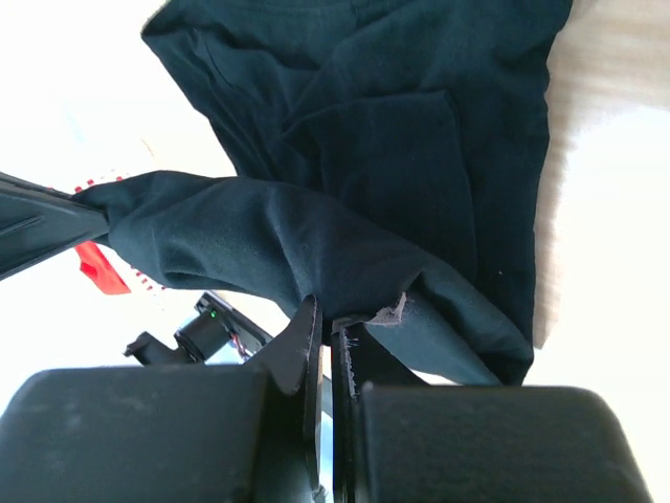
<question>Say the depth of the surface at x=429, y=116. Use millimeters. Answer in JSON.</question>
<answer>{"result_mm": 189}</answer>
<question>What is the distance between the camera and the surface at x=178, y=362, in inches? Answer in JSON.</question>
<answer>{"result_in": 22.1}</answer>
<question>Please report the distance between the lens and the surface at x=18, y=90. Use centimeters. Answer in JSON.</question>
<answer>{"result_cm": 56.7}</answer>
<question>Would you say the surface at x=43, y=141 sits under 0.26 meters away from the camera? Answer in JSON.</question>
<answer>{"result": false}</answer>
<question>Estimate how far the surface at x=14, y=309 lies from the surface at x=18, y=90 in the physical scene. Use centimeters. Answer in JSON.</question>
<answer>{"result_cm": 36.4}</answer>
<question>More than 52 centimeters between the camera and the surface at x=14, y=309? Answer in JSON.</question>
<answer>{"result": true}</answer>
